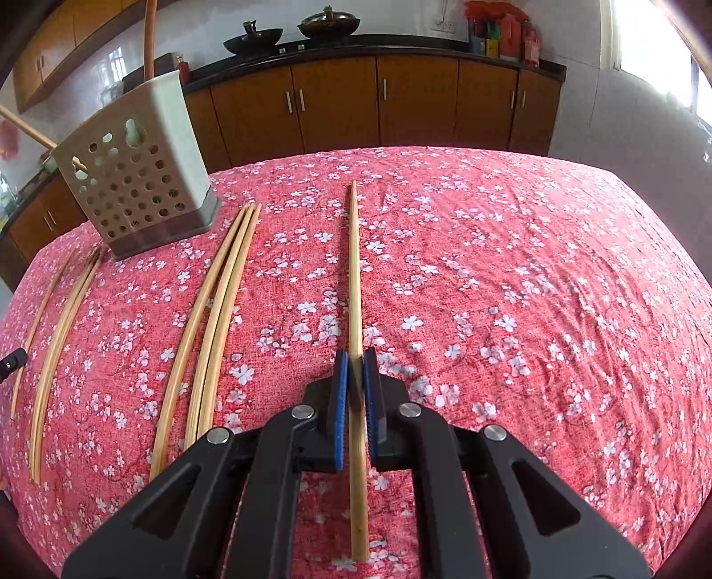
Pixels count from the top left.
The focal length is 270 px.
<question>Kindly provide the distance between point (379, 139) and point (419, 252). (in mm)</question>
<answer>1271</answer>
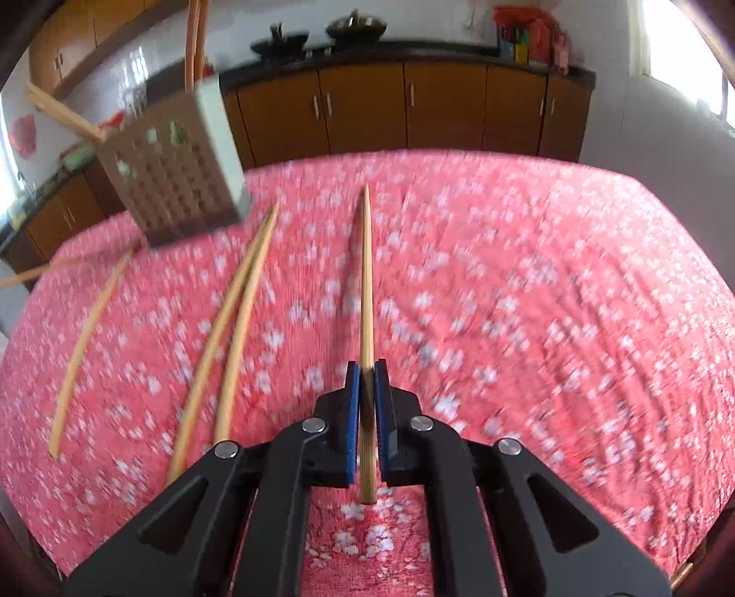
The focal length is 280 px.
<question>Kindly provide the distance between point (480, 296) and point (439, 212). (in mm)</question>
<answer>100</answer>
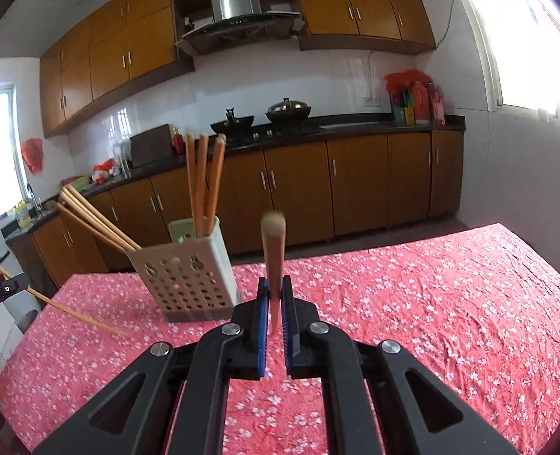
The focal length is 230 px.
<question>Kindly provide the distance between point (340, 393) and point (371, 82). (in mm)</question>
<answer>2162</answer>
